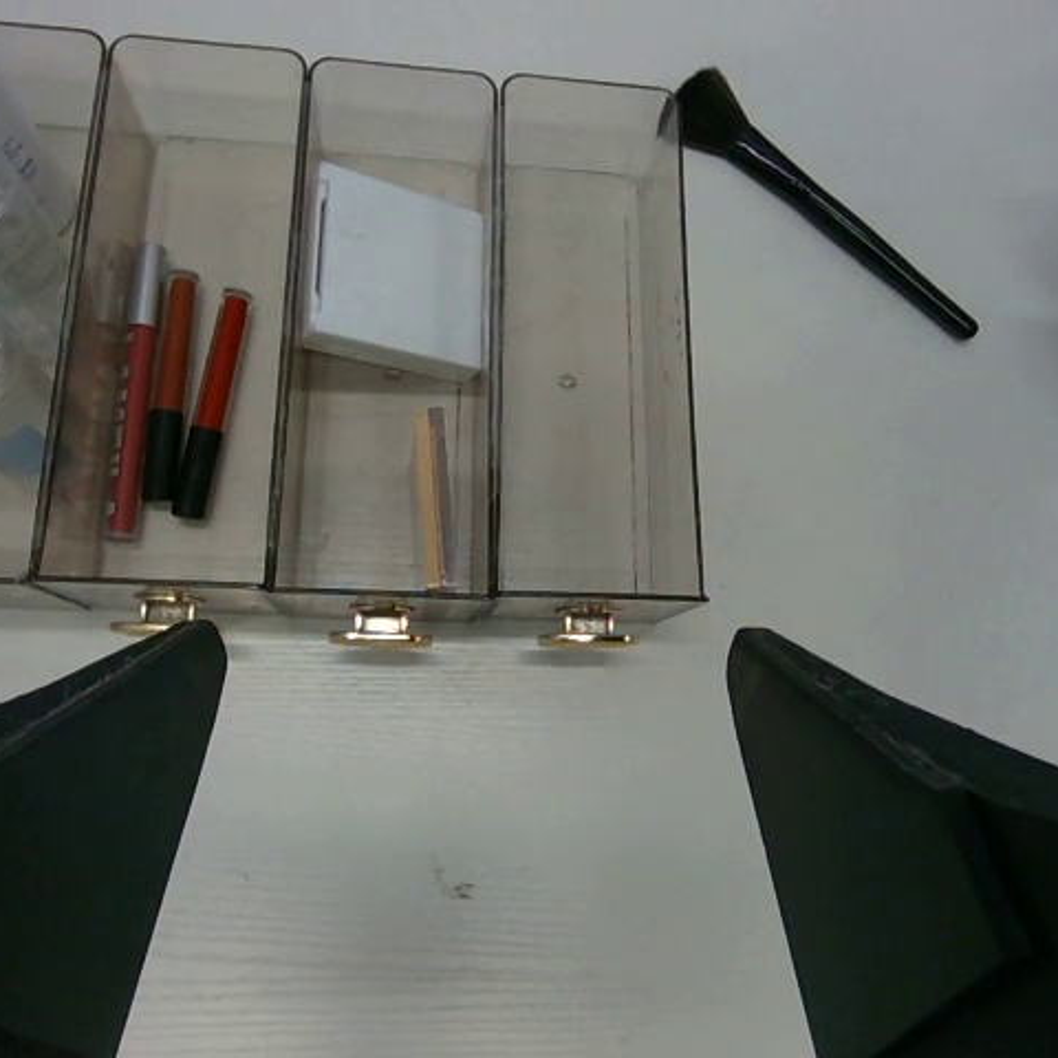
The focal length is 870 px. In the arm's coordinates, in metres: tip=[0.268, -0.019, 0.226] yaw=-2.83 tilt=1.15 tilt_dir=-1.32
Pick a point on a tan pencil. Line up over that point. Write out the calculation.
Tan pencil: pixel (437, 499)
Going straight down, the gripper lands at: (424, 715)
Offset right in the picture ≈ 0.000 m
Offset up in the picture ≈ 0.072 m
Picture right, in the arm's axes = (cos(yaw), sin(yaw)) = (cos(-2.83), sin(-2.83)) = (-0.952, -0.307)
Picture up, in the arm's axes = (-sin(yaw), cos(yaw)) = (0.307, -0.952)
Move = offset right × picture right + offset up × picture up = 0.000 × (-0.952, -0.307) + 0.072 × (0.307, -0.952) = (0.022, -0.069) m
Goal = tip + move = (0.268, -0.019) + (0.022, -0.069) = (0.290, -0.088) m
Length of the move = √(0.022² + (-0.069)²) = 0.072 m
Lined up before moving (within 0.02 m)? 0.072 ≥ 0.02, so no
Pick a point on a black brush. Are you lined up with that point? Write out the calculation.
Black brush: pixel (825, 201)
Going straight down, the gripper lands at: (424, 715)
Offset right in the picture ≈ 0.188 m
Offset up in the picture ≈ 0.248 m
Picture right, in the arm's axes = (cos(yaw), sin(yaw)) = (cos(-2.83), sin(-2.83)) = (-0.952, -0.307)
Picture up, in the arm's axes = (-sin(yaw), cos(yaw)) = (0.307, -0.952)
Move = offset right × picture right + offset up × picture up = 0.188 × (-0.952, -0.307) + 0.248 × (0.307, -0.952) = (-0.103, -0.294) m
Goal = tip + move = (0.268, -0.019) + (-0.103, -0.294) = (0.165, -0.313) m
Length of the move = √((-0.103)² + (-0.294)²) = 0.312 m
Lined up (within 0.02 m)? 0.312 ≥ 0.02, so no
